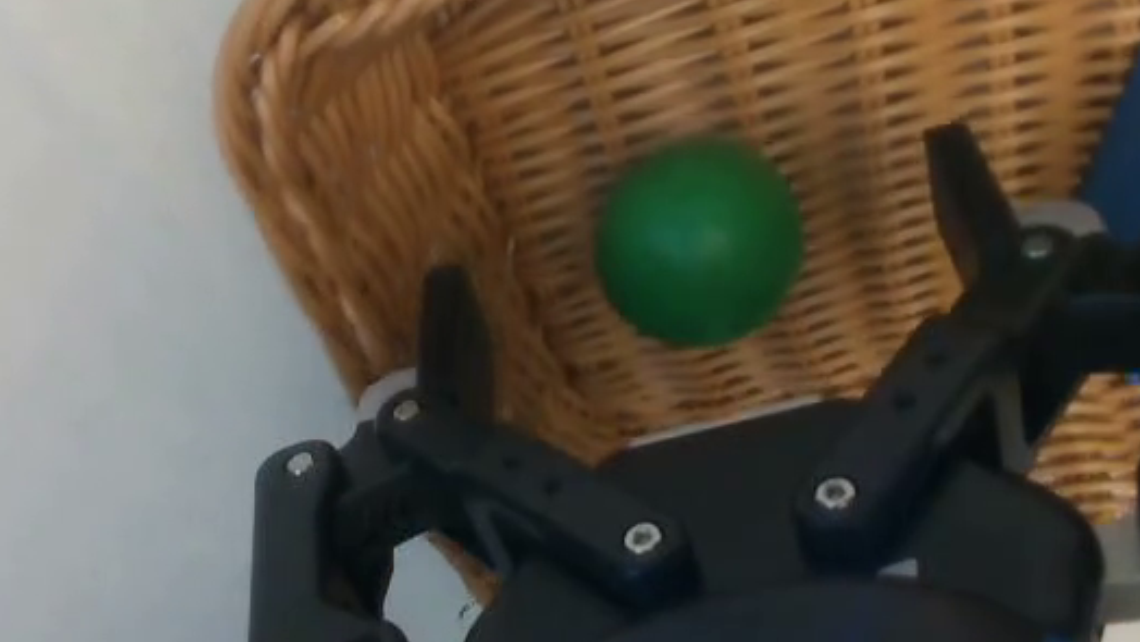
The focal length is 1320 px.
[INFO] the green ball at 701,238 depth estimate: 10.2 in
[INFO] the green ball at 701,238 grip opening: 1.7 in
